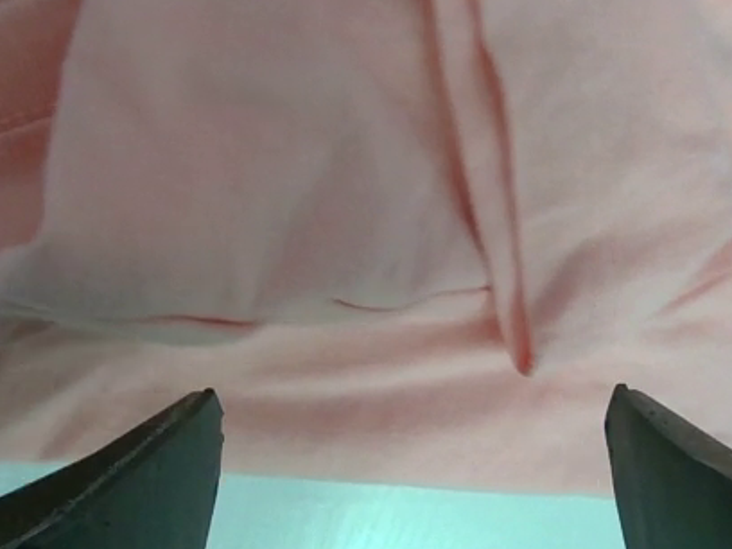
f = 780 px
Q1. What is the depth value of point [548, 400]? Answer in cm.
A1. 20.7cm, roughly.

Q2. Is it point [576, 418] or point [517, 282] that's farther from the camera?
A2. The farther one is point [576, 418].

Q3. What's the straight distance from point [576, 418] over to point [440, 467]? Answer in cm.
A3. 4.4cm

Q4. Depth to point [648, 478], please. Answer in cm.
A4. The depth is 11.7cm.

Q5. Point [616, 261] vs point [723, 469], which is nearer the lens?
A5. Point [723, 469] is the nearer one.

